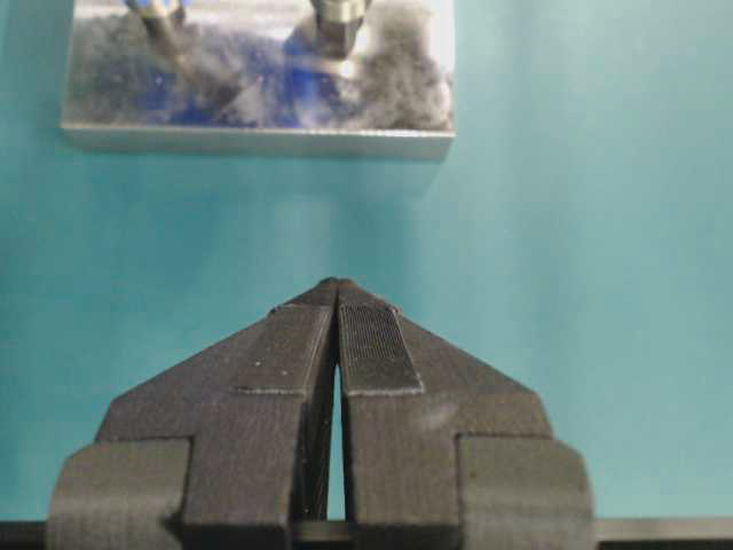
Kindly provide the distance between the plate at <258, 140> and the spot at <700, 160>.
16.2 cm.
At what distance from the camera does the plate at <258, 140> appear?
25.4 cm.
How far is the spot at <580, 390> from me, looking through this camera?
24.7 cm.
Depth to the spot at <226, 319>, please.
25.1 cm.
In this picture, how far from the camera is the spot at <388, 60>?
25.4 cm.
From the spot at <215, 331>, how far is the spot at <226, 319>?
0.6 cm.
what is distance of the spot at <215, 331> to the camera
25.0 cm.
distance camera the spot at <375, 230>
25.9 cm.
